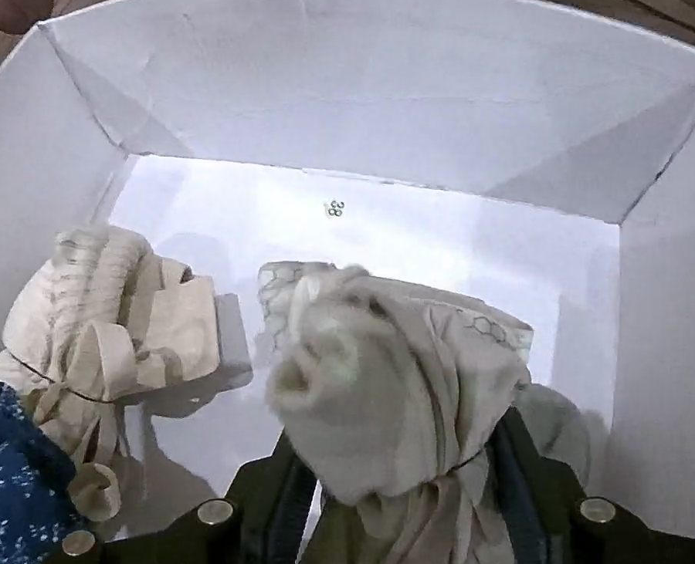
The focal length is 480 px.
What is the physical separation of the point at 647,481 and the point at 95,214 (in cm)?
31.1

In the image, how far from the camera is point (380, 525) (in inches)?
3.49

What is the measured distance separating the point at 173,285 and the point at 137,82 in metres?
0.110

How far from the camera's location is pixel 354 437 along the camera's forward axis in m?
0.088

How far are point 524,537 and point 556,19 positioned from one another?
0.151m

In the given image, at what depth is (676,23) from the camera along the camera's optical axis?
0.158 metres

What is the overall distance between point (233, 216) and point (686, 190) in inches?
8.47

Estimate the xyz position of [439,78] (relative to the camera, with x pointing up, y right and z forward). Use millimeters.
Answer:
(79, 34, 170)

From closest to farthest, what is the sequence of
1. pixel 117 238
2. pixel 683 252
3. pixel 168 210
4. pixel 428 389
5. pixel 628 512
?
pixel 628 512 → pixel 428 389 → pixel 683 252 → pixel 117 238 → pixel 168 210

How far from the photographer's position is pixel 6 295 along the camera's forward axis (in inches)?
7.76

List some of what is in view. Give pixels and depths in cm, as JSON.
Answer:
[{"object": "white box", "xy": [406, 86], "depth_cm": 17.9}]

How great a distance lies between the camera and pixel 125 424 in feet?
0.680

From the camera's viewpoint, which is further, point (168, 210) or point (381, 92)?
point (168, 210)

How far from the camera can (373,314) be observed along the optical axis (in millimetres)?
95

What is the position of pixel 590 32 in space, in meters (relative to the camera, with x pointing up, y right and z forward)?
(0.085, 0.078, 0.128)

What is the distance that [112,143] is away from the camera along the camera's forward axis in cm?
26.4

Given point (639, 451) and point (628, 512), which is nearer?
point (628, 512)

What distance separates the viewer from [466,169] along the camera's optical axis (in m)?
0.214
